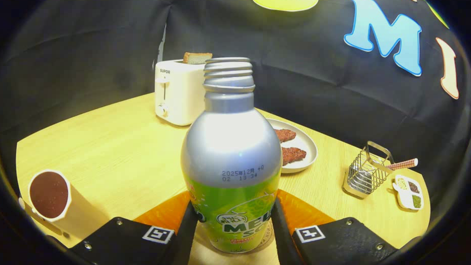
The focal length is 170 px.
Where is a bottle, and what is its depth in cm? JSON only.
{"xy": [230, 159], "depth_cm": 7.9}
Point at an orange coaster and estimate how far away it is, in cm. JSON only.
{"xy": [162, 213], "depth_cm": 9.5}
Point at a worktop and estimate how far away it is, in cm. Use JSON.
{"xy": [124, 159], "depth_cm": 28.6}
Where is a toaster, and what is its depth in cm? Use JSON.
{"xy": [175, 93], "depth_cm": 38.0}
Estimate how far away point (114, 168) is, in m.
0.26
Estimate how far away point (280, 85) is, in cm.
58.4
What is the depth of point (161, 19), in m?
0.72
